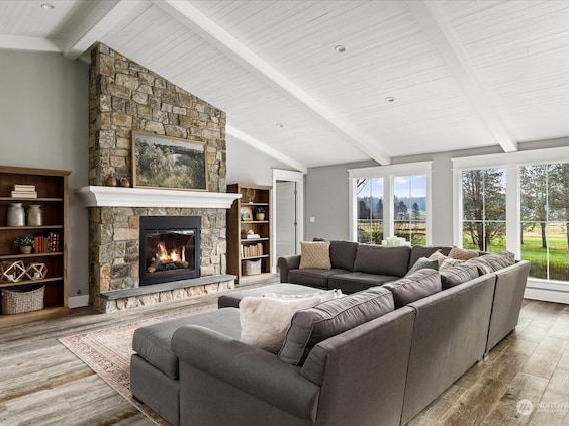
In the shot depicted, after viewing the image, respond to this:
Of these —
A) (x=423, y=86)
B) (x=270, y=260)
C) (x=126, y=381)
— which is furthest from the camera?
(x=270, y=260)

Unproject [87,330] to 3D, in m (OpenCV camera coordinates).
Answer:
(-2.12, 1.26, 3.99)

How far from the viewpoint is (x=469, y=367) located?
121 inches

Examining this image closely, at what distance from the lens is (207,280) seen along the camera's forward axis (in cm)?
576

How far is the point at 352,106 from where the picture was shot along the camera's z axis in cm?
538

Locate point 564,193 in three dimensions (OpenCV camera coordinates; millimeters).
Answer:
(3962, -279, 5483)

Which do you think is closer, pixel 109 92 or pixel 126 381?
pixel 126 381

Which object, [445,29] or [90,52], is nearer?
[445,29]

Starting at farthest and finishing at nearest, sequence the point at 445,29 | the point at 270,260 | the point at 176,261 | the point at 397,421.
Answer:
1. the point at 270,260
2. the point at 176,261
3. the point at 445,29
4. the point at 397,421

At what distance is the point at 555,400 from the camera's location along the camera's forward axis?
105 inches

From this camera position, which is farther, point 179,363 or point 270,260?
point 270,260

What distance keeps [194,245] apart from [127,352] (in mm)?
2635

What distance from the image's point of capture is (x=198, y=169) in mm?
5929

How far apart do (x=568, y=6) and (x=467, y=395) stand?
126 inches

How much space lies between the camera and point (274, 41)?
13.8 ft

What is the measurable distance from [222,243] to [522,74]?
4.65 m

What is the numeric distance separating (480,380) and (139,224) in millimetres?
4345

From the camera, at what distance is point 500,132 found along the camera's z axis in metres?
5.23

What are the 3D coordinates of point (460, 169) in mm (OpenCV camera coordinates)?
(2914, -730, 6369)

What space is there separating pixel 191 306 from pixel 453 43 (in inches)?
168

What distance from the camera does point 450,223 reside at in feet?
21.2

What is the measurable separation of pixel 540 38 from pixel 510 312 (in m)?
2.63

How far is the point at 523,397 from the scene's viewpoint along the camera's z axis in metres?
2.69
